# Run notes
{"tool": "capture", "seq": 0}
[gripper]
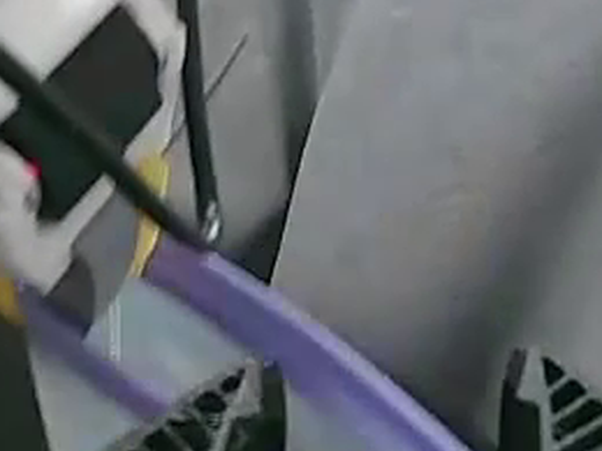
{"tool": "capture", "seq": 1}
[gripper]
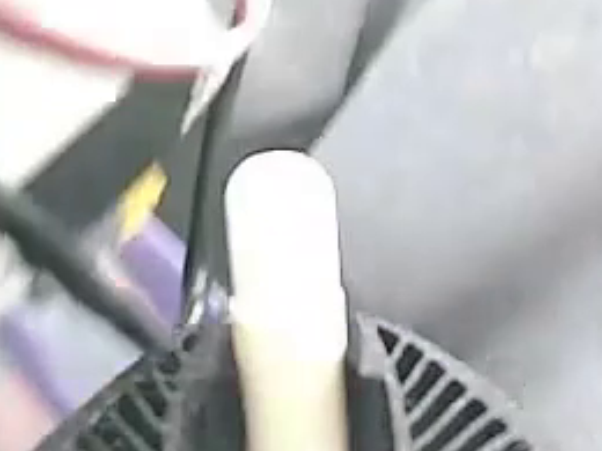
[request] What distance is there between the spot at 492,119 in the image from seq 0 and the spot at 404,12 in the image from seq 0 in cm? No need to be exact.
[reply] Around 9 centimeters.
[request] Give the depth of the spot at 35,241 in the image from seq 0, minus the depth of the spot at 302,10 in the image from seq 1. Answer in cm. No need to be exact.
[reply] -50 centimeters.
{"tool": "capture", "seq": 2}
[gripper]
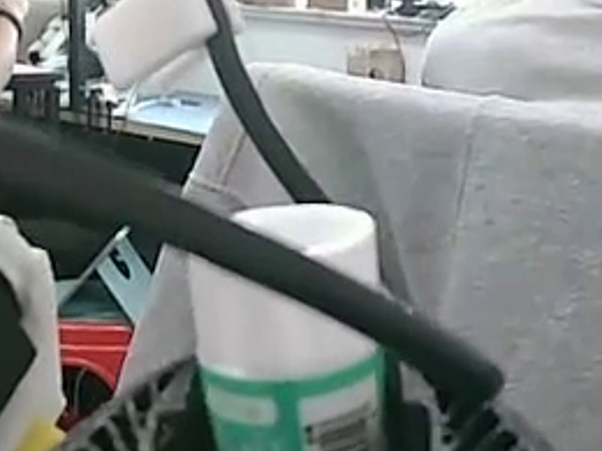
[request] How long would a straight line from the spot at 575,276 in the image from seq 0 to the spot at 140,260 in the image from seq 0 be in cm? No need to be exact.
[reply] Around 46 centimeters.
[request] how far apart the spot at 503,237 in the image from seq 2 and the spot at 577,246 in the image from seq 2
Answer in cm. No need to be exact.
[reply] Around 5 centimeters.
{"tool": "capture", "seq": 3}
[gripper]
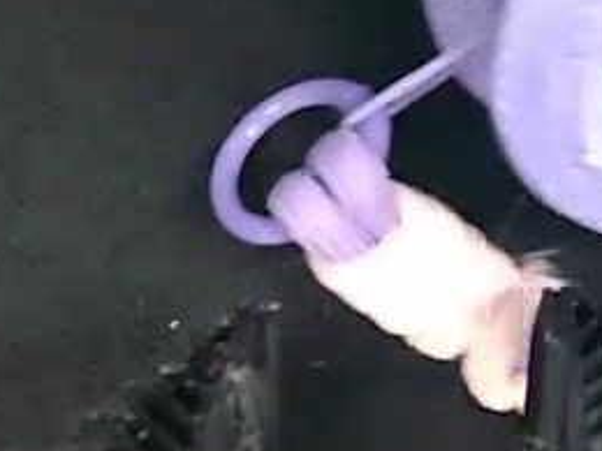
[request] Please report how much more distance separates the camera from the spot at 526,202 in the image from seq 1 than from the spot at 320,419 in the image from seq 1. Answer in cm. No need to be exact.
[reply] Around 46 centimeters.
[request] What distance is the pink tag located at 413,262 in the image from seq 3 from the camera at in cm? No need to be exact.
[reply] Around 13 centimeters.
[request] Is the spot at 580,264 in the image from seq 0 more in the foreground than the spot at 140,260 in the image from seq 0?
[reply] Nope.
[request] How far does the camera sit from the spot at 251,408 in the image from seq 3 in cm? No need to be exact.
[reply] Around 12 centimeters.
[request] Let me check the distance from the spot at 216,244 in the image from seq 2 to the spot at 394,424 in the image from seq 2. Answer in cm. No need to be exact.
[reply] Around 4 centimeters.
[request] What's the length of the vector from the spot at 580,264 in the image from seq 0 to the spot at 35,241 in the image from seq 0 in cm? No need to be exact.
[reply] Around 49 centimeters.
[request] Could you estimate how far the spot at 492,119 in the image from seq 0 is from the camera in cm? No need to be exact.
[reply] Around 62 centimeters.
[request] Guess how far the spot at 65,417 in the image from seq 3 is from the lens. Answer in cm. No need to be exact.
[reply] Around 15 centimeters.
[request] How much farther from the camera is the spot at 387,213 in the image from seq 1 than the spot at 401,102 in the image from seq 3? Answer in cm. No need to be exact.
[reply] 52 centimeters.
